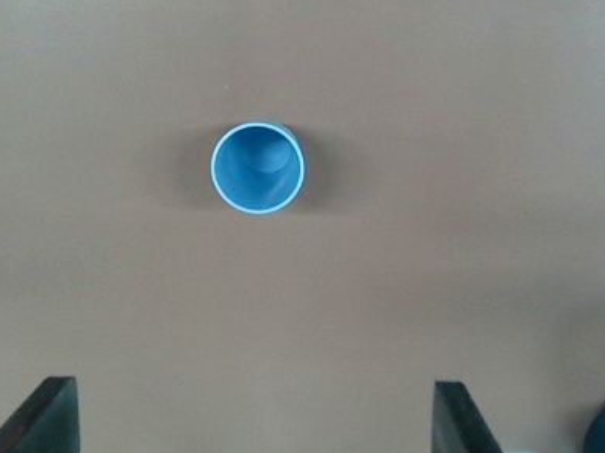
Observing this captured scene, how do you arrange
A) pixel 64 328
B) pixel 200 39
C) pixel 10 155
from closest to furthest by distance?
pixel 200 39 < pixel 10 155 < pixel 64 328

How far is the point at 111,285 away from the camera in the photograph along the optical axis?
0.657 m

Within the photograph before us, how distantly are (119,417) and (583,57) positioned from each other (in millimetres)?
628

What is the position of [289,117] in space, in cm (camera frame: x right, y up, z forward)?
(-1.3, 10.9, 60.1)

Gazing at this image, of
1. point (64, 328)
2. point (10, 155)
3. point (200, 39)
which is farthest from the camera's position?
point (64, 328)

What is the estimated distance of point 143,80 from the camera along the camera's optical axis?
0.592 meters

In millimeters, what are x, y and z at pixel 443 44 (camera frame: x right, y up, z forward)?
(137, 177, 576)

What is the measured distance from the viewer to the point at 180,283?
655mm

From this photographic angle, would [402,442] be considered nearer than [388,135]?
No

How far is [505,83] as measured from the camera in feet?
1.921

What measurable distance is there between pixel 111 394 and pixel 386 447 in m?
0.317

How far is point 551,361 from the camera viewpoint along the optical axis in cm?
67.2

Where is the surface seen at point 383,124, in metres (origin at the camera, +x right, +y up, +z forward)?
(0.081, 0.103, 0.600)

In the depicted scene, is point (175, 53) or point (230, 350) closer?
point (175, 53)

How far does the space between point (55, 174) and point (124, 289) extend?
0.142 meters

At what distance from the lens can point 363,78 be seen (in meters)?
0.587

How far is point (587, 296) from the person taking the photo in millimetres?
649

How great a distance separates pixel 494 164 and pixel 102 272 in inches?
16.78

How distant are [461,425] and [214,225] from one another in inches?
20.62

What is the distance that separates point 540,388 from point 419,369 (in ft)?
0.444

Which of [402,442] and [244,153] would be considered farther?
[402,442]

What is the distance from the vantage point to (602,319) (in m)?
0.656

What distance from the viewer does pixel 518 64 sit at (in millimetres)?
580
